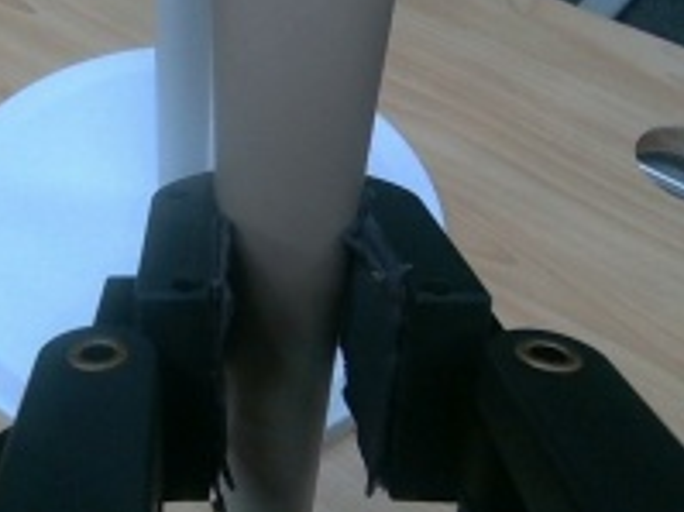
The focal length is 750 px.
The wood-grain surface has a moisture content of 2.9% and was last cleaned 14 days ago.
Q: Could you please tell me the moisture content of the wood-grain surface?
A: 2.9%
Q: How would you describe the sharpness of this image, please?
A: Rather soft and slightly blurry.
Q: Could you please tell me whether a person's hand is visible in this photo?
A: No, there isn't one.
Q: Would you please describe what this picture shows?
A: Two black gripper fingers are on either side of a pale, tube-like object, with a round white surface and a light wood-grain surface behind them.
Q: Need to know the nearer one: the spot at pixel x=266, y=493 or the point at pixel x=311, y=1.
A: the point at pixel x=311, y=1
